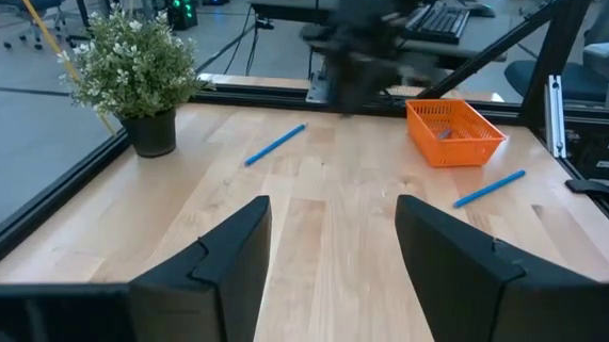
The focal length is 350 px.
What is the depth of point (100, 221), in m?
0.435
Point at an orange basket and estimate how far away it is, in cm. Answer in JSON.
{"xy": [460, 129], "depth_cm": 63.2}
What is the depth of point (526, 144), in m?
0.619
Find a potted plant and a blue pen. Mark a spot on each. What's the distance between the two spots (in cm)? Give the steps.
Potted plant: pixel (135, 81), depth ≈ 45.5 cm
Blue pen: pixel (493, 186), depth ≈ 50.0 cm
Offset in the image plane ≈ 51.9 cm
Depth offset = 50.0 − 45.5 = 4.5 cm
Straight-line distance = √(offset in the image plane² + depth offset²) = √(51.9² + 4.5²) = 52.1 cm
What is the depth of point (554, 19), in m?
0.576
